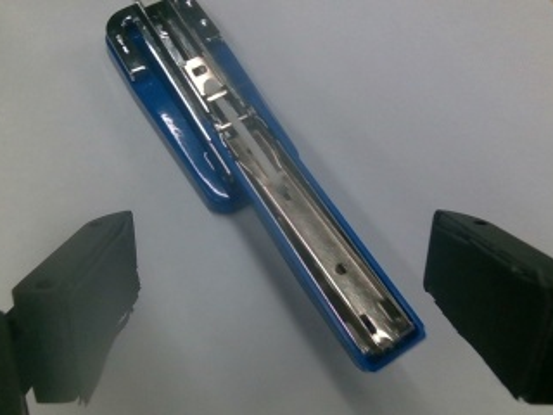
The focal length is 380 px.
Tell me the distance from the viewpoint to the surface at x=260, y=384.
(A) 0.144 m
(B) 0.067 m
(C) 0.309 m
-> (A)
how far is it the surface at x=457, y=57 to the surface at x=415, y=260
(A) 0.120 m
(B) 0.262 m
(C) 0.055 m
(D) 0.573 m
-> (A)
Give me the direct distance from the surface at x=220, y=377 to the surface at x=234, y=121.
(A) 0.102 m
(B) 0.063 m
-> (A)
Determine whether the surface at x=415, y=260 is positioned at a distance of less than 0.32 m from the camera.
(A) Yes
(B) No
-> (A)
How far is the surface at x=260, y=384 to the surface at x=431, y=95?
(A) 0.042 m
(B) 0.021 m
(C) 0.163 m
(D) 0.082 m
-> (C)
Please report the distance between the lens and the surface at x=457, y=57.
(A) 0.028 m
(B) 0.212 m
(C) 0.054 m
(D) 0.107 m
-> (B)
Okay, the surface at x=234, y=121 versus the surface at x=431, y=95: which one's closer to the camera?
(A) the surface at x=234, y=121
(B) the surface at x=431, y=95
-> (A)
